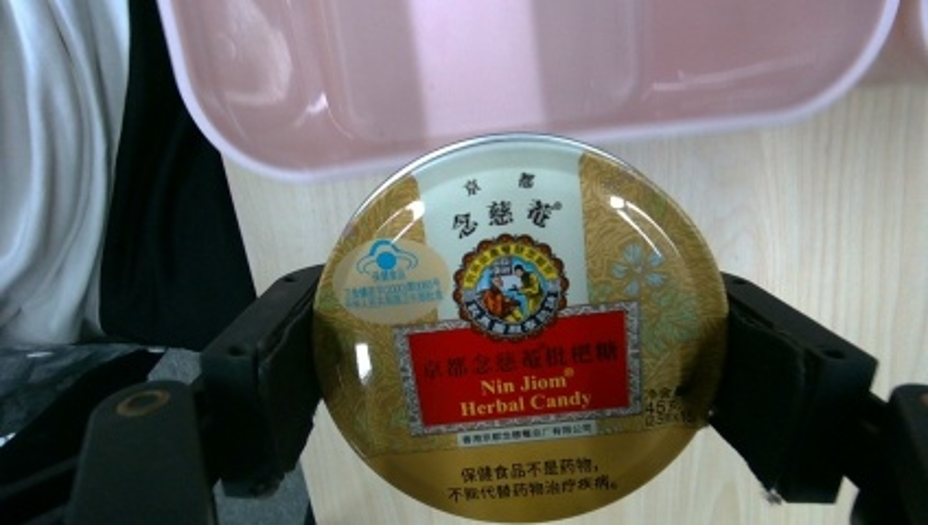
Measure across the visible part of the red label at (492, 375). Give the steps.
Actual size ~ 3.2 cm
Edges: (415, 384), (629, 360)
Size in pixels = sqrt((629 - 415)**2 + (384 - 360)**2) = 215 px
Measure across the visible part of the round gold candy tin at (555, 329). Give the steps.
Actual size ~ 6.2 cm
Edges: (316, 329), (723, 329)
Size in pixels = 723 - 316 = 407 px
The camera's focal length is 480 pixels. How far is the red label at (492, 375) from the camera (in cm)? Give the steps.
Depth = focal length * actual size / size in pixels = 480 * 3.2 / 215 = 7.1 cm
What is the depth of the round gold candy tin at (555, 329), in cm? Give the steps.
Depth = focal length * actual size / size in pixels = 480 * 6.2 / 407 = 7.3 cm
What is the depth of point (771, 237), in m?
0.246
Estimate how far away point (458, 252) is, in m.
0.067
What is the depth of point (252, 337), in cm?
6.5
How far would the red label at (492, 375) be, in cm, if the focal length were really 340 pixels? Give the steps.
Depth = focal length * actual size / size in pixels = 340 * 3.2 / 215 = 5.1 cm
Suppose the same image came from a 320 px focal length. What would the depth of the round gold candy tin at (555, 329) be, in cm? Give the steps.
Depth = focal length * actual size / size in pixels = 320 * 6.2 / 407 = 4.9 cm
